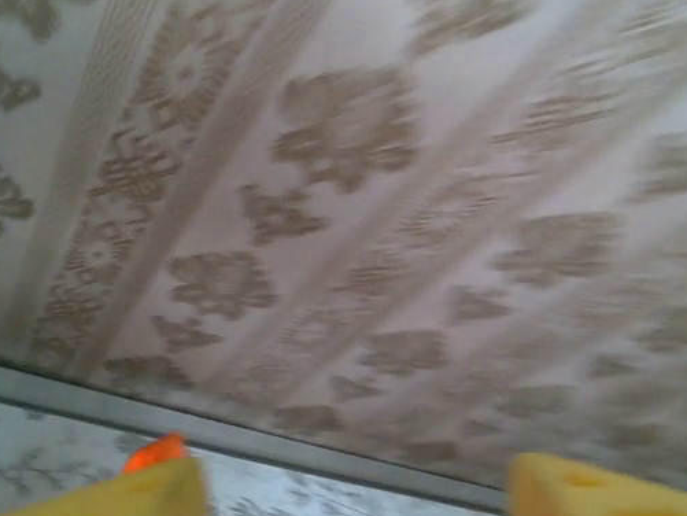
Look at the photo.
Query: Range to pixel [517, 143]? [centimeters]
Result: approximately 24.3 centimeters
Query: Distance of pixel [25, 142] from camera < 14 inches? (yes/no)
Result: yes
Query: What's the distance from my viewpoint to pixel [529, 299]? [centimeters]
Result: approximately 33.3 centimeters
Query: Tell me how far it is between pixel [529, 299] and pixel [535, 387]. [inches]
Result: approximately 4.9 inches
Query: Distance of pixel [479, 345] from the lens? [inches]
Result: approximately 14.7 inches
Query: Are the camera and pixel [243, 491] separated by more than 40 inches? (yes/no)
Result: no
